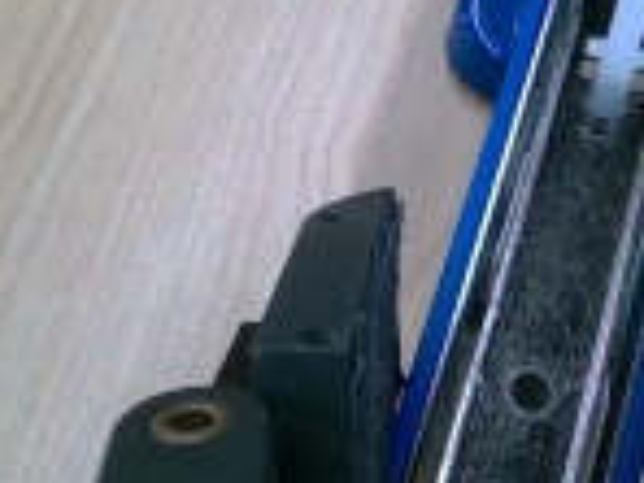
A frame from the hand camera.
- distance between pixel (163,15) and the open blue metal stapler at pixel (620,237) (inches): 3.5
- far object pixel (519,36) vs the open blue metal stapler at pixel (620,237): pixel (519,36)
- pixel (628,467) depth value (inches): 3.6
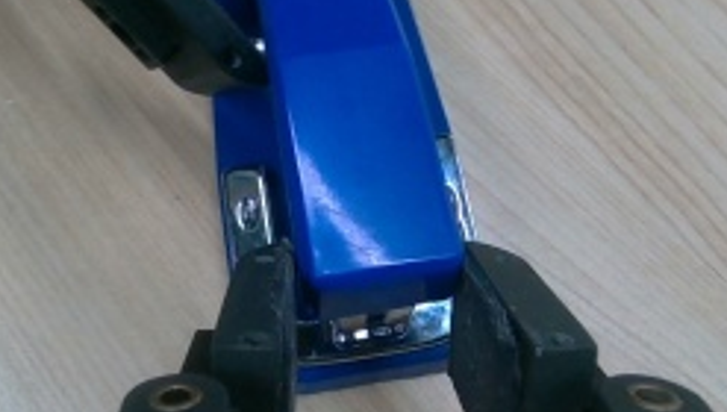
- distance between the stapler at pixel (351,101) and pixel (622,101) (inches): 4.0
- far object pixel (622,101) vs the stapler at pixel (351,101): pixel (622,101)
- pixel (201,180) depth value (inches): 6.3
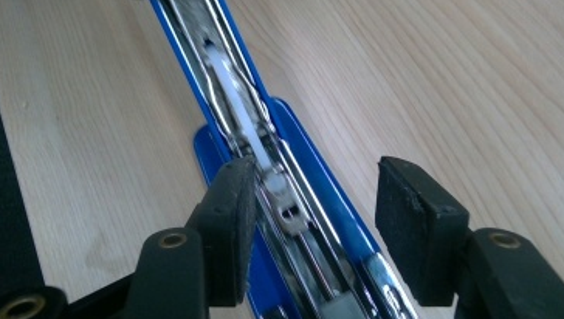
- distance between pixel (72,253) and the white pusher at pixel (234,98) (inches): 3.9
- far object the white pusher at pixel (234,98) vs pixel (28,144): pixel (28,144)
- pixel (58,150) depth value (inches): 6.5
